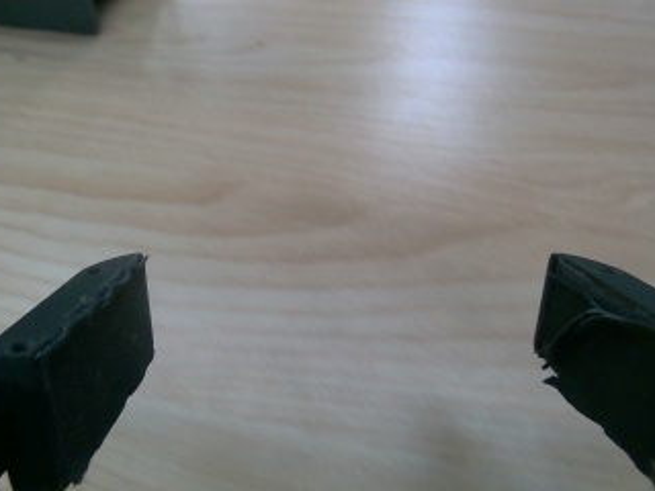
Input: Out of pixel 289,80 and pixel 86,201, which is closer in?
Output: pixel 86,201
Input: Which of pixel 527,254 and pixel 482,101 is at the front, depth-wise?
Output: pixel 527,254
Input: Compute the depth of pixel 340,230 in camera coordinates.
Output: 19.2 cm
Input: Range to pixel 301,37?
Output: 28.0 cm
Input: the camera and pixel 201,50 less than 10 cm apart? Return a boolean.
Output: false
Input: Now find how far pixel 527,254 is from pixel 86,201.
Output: 19.6 cm
